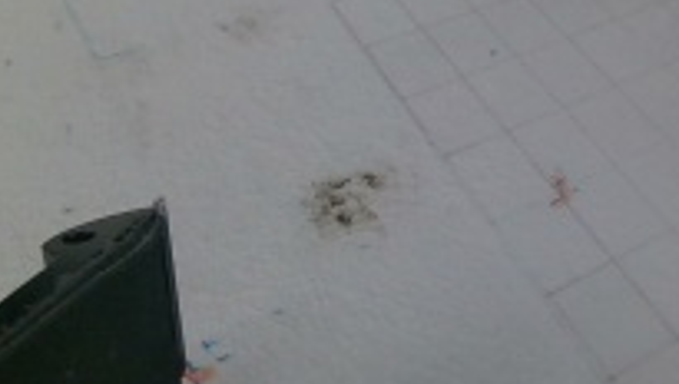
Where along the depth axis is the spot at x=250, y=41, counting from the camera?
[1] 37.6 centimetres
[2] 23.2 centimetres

2

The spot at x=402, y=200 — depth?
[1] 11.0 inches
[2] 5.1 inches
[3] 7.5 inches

3

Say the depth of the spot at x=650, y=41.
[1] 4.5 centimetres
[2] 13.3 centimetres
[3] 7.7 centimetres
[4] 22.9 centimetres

4

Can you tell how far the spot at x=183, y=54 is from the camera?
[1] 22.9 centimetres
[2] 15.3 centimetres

1

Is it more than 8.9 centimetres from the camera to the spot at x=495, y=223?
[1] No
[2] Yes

2

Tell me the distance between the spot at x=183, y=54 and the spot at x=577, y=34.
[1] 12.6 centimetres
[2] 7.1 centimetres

1

